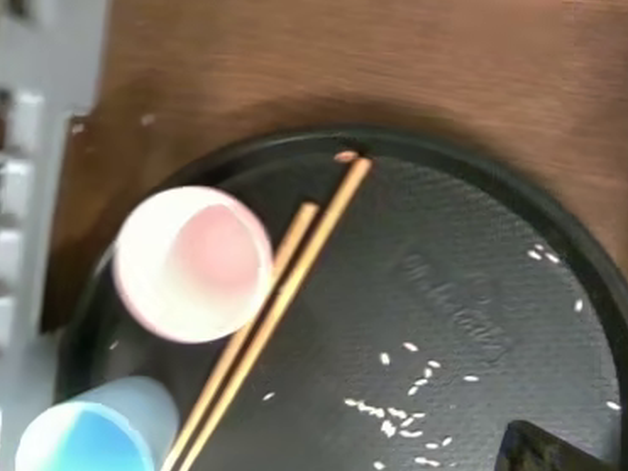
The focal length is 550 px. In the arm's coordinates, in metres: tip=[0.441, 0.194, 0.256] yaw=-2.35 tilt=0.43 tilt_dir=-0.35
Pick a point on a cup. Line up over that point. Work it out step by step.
Cup: at (193, 241)
Going straight down, the gripper lands at: (309, 284)
Offset right in the picture ≈ -0.064 m
Offset up in the picture ≈ 0.028 m
Picture right, in the arm's axes = (cos(yaw), sin(yaw)) = (cos(-2.35), sin(-2.35)) = (-0.703, -0.711)
Picture up, in the arm's axes = (-sin(yaw), cos(yaw)) = (0.711, -0.703)
Move = offset right * picture right + offset up * picture up = -0.064 * (-0.703, -0.711) + 0.028 * (0.711, -0.703) = (0.065, 0.026) m
Goal = tip + move = (0.441, 0.194) + (0.065, 0.026) = (0.506, 0.220) m
Distance to move = sqrt(0.065^2 + 0.026^2) = 0.070 m
Lined up already (within 0.02 m)? 0.070 >= 0.02, so no
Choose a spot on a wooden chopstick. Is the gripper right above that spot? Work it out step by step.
Wooden chopstick: at (359, 170)
Going straight down, the gripper lands at: (309, 284)
Offset right in the picture ≈ 0.030 m
Offset up in the picture ≈ 0.071 m
Picture right, in the arm's axes = (cos(yaw), sin(yaw)) = (cos(-2.35), sin(-2.35)) = (-0.703, -0.711)
Picture up, in the arm's axes = (-sin(yaw), cos(yaw)) = (0.711, -0.703)
Move = offset right * picture right + offset up * picture up = 0.030 * (-0.703, -0.711) + 0.071 * (0.711, -0.703) = (0.029, -0.071) m
Goal = tip + move = (0.441, 0.194) + (0.029, -0.071) = (0.470, 0.123) m
Distance to move = sqrt(0.029^2 + (-0.071)^2) = 0.077 m
Lined up (within 0.02 m)? 0.077 >= 0.02, so no
